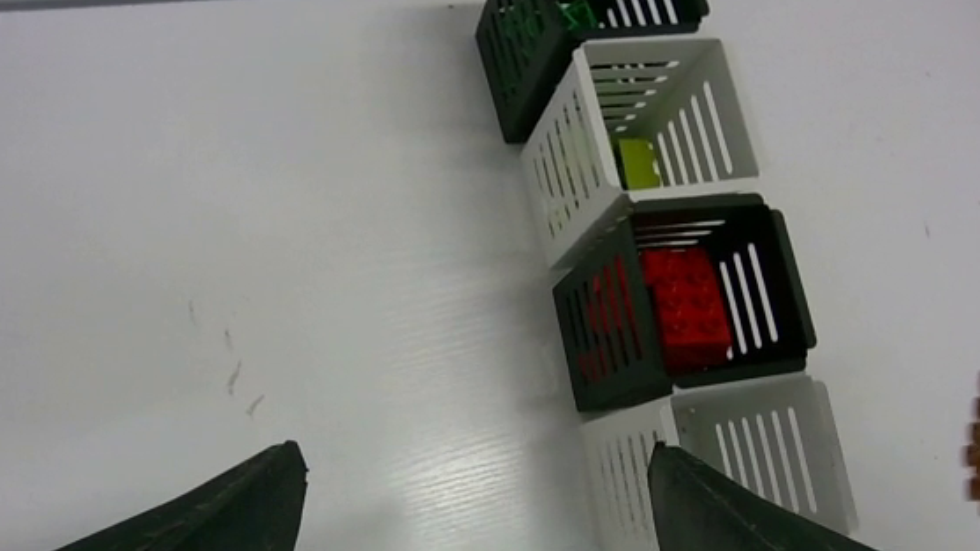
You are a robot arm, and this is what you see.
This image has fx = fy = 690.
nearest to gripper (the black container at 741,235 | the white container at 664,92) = the black container
